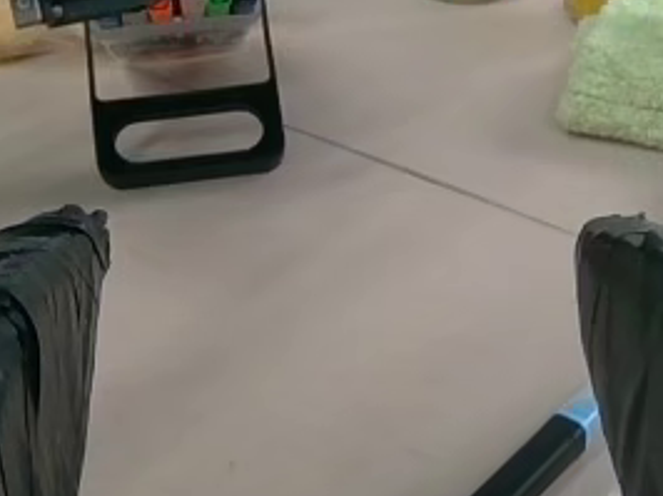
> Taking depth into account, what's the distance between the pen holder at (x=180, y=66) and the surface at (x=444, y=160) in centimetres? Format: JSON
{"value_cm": 11.2}
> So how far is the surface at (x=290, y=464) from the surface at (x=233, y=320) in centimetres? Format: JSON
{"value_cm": 6.4}
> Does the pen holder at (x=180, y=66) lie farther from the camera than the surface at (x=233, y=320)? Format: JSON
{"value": true}
